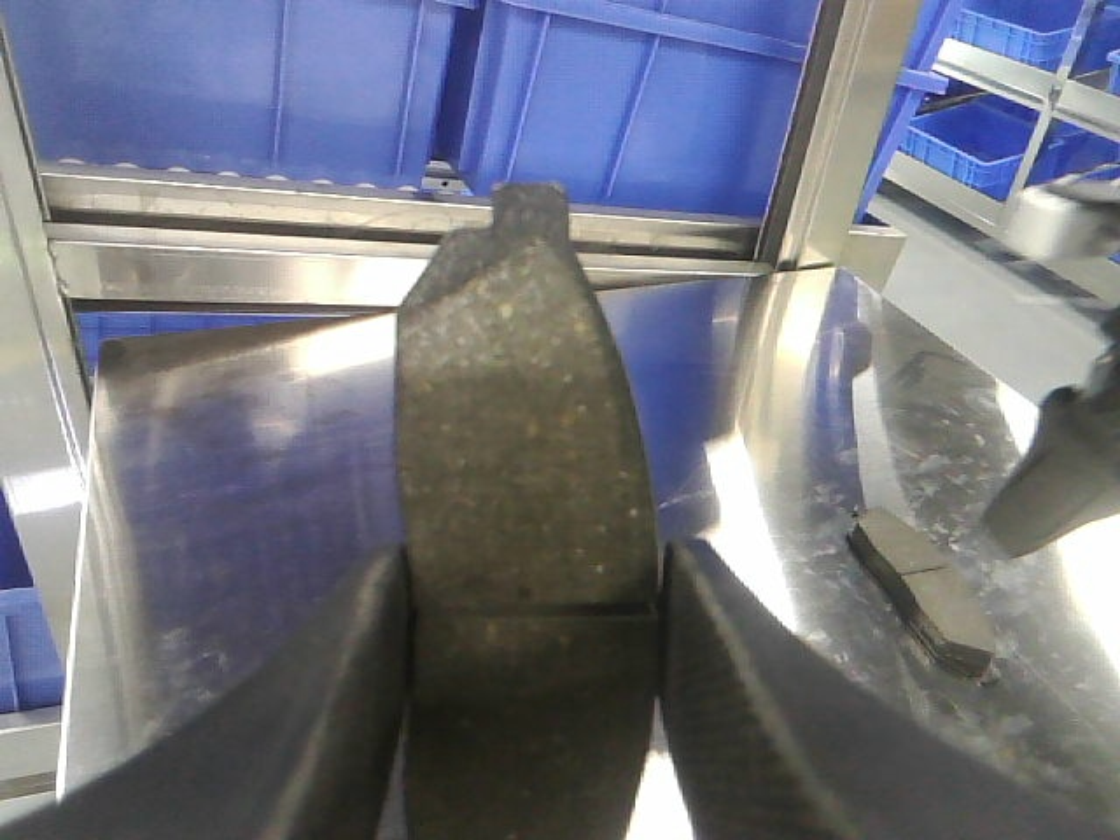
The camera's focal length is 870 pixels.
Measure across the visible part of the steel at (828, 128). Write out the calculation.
Actual span ≈ 7.3 cm
Opposite edges: (794, 119), (875, 141)
Apparent span = √((875 − 794)² + (141 − 119)²) = 84 px
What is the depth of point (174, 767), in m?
0.067
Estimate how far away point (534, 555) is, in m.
0.110
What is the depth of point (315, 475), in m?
0.493
